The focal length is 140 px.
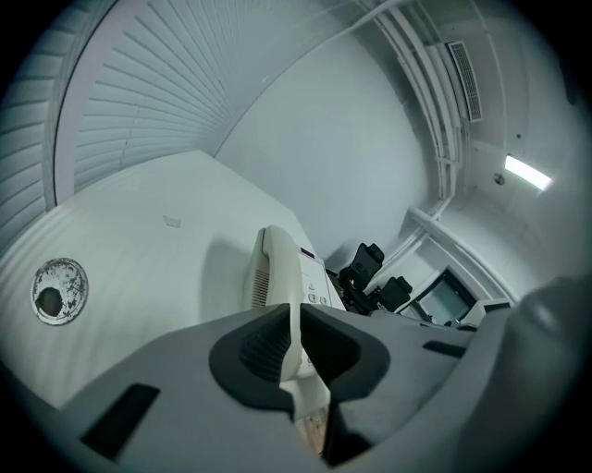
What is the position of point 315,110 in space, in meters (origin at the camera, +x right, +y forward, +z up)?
(0.173, 0.983, 1.111)

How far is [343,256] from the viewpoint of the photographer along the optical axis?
7.922 ft

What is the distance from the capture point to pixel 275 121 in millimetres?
963

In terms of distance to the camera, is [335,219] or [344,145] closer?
[344,145]

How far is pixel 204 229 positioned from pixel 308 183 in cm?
137.0

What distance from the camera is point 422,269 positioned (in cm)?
196.3

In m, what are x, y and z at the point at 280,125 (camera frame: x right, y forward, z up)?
(-0.131, 0.997, 0.937)

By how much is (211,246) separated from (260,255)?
0.10 m

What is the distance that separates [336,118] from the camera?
1.08 metres

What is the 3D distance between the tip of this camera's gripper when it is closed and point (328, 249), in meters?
2.17

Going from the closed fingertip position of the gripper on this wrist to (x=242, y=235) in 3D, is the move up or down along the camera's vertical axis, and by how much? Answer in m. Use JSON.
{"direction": "up", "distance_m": 0.055}

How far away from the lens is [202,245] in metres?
0.20

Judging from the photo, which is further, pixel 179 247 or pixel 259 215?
pixel 259 215

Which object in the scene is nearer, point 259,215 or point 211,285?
point 211,285

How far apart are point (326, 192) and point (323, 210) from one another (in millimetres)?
233

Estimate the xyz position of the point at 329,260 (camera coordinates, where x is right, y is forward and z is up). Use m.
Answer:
(0.583, 2.377, -0.426)

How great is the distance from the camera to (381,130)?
4.069 feet

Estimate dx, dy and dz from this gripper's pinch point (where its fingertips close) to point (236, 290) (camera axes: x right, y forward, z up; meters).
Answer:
(-0.094, 0.074, -0.025)

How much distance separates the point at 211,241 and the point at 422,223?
289.8cm

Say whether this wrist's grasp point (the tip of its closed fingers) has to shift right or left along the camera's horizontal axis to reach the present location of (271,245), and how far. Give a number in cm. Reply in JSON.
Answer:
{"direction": "left", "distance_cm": 4.0}

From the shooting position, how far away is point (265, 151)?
43.56 inches

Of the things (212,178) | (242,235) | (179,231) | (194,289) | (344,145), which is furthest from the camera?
(344,145)

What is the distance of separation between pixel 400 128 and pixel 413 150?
1.410 ft

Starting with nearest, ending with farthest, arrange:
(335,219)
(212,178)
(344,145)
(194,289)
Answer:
(194,289)
(212,178)
(344,145)
(335,219)

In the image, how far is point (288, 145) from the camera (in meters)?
1.13

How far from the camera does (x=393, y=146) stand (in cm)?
138.2

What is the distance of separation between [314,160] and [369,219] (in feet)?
4.27
